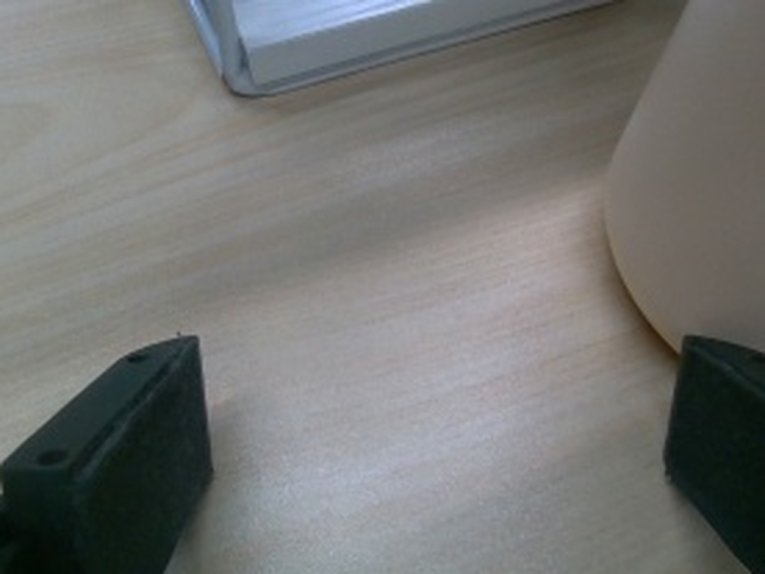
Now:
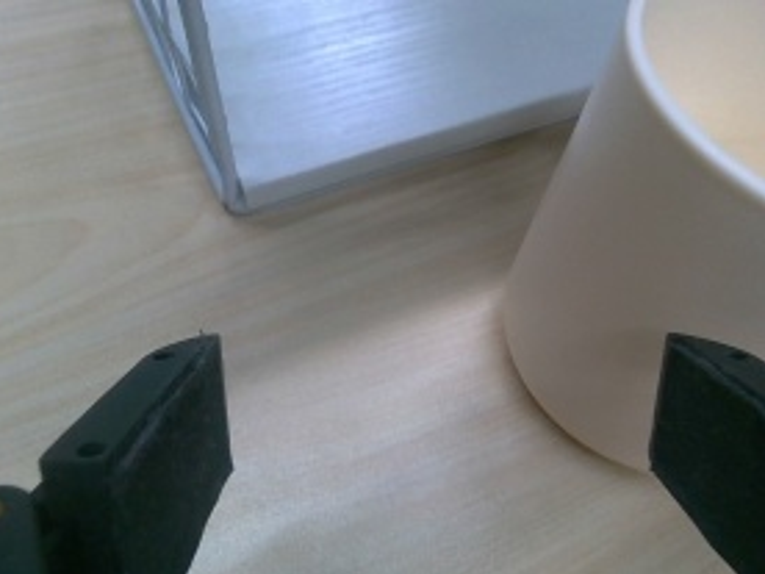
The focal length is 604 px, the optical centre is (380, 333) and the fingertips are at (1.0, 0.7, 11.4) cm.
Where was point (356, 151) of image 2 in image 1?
[392, 7]
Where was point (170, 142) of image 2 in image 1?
[163, 16]
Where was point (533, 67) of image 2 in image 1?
out of view
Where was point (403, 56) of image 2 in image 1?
out of view
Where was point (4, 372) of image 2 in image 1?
out of view
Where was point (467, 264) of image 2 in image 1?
[547, 158]
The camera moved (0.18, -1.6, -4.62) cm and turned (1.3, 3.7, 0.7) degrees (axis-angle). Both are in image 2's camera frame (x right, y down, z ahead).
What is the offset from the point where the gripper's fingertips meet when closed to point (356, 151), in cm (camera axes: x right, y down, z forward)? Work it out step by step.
Match in image 1: (392, 7)
Lens distortion: small
Without the rotation = (392, 7) rotated by (-1.3, -3.7, -0.7) degrees = (349, 24)
Disparity in y = 24 - 151 = -127 px
Pixels from centre = 24 - 333 = -309 px
Depth = (focal length × move down - pixels from centre × move ahead) / disparity = (604 × (-1.6) - (-309) × (-4.62)) / (-127) = (-966.4 - 1427.58) / (-127) = -2393.98 / (-127) = 18.9 cm
Right of the camera = (x - centre x) × depth / focal length = (356 - 380) × 18.9 / 604 = -0.8 cm
Down from the camera = (y - centre y) × depth / focal length = (151 - 333) × 18.9 / 604 = -5.7 cm
From the fingertips = (right, down, depth) - fingertips = (-0.8, -5.7, 18.9) - (1.0, 0.7, 11.4) = (-1.8, -6.4, 7.5) cm
Would the fingertips close on that exact spot? no
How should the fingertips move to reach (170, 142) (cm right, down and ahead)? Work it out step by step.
Match in image 1: (163, 16)
Lens distortion: small
Without the rotation = (163, 16) rotated by (-1.3, -3.7, -0.7) degrees = (117, 28)
Disparity in y = 28 - 142 = -114 px
Pixels from centre = 28 - 333 = -305 px
Depth = (focal length × move down - pixels from centre × move ahead) / disparity = (604 × (-1.6) - (-305) × (-4.62)) / (-114) = (-966.4 - 1409.1) / (-114) = -2375.5 / (-114) = 20.8 cm
Right of the camera = (x - centre x) × depth / focal length = (170 - 380) × 20.8 / 604 = -7.2 cm
Down from the camera = (y - centre y) × depth / focal length = (142 - 333) × 20.8 / 604 = -6.6 cm
From the fingertips = (right, down, depth) - fingertips = (-7.2, -6.6, 20.8) - (1.0, 0.7, 11.4) = (-8.2, -7.3, 9.4) cm
Would the fingertips close on that exact spot? no
